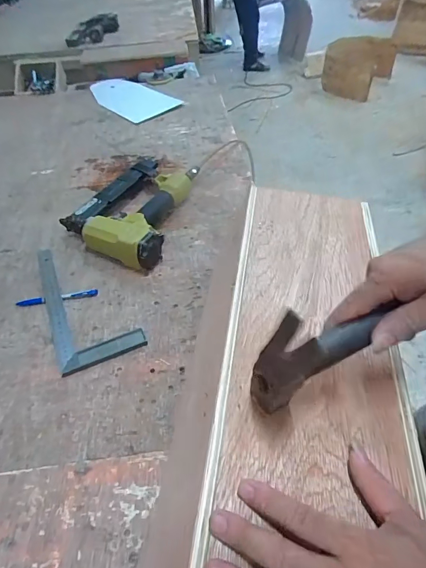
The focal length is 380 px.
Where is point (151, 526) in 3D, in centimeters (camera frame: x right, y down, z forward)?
(-7.0, 27.6, 43.5)

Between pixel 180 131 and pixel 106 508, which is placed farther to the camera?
pixel 180 131

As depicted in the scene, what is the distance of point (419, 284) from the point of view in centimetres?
30.3

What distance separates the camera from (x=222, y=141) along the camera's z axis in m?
1.027

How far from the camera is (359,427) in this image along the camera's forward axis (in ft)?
1.118

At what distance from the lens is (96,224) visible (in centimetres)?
70.2

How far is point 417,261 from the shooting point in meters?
0.307

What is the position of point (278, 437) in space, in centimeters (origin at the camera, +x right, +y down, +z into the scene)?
(5.6, 13.1, 32.9)

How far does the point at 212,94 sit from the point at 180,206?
611 millimetres

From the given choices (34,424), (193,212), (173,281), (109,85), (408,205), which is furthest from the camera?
(408,205)

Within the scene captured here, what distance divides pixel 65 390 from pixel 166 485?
0.203 m

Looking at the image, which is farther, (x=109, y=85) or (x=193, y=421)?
(x=109, y=85)

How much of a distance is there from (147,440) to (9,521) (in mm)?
178

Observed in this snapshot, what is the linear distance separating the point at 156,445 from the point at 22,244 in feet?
1.644

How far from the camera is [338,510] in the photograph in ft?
0.969

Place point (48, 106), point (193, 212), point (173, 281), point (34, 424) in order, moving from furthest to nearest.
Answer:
point (48, 106)
point (193, 212)
point (173, 281)
point (34, 424)

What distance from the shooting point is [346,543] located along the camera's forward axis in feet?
0.814

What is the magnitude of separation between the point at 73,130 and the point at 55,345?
2.422 feet

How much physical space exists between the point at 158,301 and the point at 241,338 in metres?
0.294

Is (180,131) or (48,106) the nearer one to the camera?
(180,131)

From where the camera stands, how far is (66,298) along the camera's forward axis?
0.662 metres

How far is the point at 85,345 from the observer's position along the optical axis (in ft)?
1.977

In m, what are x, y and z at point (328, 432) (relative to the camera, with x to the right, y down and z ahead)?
(0.101, 0.129, 0.336)
